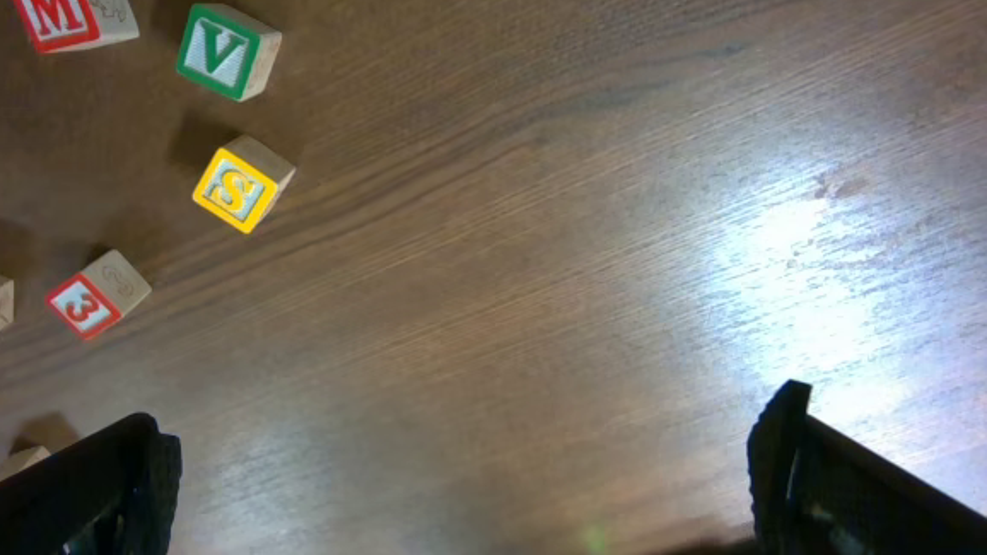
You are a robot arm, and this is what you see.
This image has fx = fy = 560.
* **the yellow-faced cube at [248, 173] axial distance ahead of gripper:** 166 millimetres.
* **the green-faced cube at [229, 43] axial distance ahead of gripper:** 167 millimetres.
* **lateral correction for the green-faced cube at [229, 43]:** Left.
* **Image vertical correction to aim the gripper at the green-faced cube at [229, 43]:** Up.
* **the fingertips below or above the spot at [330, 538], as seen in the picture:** Above.
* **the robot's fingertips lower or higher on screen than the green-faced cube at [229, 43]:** Lower.
